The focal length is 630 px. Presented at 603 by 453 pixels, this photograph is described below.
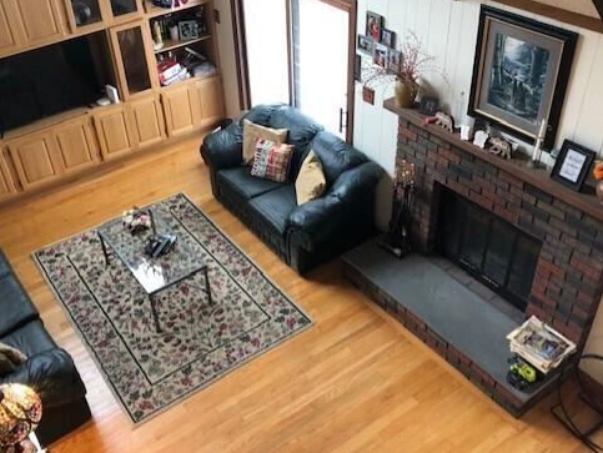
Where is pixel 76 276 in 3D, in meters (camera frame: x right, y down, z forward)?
(-1.89, 0.42, 5.28)

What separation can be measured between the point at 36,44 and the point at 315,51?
2478 millimetres

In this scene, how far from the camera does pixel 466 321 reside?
454cm

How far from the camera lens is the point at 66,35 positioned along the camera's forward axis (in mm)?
5696

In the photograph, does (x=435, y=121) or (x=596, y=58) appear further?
(x=435, y=121)

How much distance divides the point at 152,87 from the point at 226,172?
55.4 inches

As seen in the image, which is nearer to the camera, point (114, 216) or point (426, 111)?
point (426, 111)

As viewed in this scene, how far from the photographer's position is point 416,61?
4.44m

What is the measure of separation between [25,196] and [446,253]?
4061mm

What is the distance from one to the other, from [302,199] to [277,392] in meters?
1.68

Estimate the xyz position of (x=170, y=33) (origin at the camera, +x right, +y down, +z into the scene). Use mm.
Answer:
(-1355, -2000, 6510)

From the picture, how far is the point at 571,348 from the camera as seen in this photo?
13.2 feet

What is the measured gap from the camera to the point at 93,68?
620cm

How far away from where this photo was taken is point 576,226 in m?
3.77

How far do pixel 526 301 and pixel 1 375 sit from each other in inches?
137

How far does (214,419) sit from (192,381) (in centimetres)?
36

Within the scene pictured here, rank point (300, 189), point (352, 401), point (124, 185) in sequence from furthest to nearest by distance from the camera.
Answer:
point (124, 185) → point (300, 189) → point (352, 401)

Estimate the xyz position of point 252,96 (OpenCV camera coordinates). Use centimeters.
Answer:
(-52, -137, 668)

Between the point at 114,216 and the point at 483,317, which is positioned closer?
the point at 483,317

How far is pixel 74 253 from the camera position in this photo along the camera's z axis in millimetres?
5521

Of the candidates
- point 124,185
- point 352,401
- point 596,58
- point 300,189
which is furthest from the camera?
point 124,185

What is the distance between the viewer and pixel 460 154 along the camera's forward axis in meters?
4.37

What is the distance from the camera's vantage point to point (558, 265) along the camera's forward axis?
3995mm
